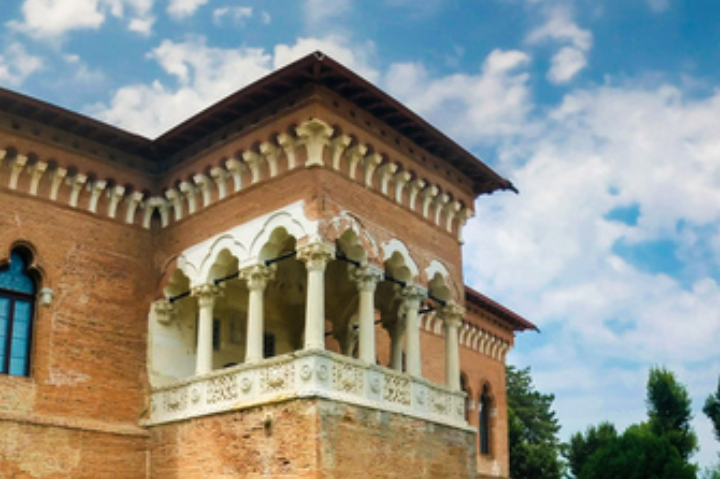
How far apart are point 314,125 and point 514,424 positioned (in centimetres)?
2995

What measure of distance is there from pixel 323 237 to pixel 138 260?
553cm

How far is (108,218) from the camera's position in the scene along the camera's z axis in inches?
881

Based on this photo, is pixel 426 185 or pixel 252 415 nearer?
pixel 252 415

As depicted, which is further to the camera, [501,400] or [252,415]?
[501,400]

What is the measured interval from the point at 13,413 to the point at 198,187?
6.47 m

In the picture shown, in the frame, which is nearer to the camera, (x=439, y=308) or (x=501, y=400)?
(x=439, y=308)

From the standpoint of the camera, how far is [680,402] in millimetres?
37165

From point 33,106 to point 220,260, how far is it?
17.1 ft

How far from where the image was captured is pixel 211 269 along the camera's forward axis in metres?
21.6

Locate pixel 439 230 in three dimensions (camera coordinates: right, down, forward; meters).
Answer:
(1.88, -0.18, 23.70)

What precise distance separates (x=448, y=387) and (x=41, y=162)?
10.4m

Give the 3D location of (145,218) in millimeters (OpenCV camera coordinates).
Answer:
(-5172, -509, 23132)

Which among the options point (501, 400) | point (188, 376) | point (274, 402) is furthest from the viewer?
point (501, 400)

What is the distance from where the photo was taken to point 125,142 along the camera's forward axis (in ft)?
74.2

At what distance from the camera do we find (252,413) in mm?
19202

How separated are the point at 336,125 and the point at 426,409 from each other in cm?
643

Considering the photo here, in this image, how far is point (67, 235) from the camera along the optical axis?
21464mm

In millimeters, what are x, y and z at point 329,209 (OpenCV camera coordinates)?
(-635, -594, 19795)

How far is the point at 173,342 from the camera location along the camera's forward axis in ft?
74.5

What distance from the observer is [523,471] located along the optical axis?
44.8 meters

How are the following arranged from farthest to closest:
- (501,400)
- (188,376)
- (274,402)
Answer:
(501,400)
(188,376)
(274,402)

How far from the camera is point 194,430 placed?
2049 centimetres
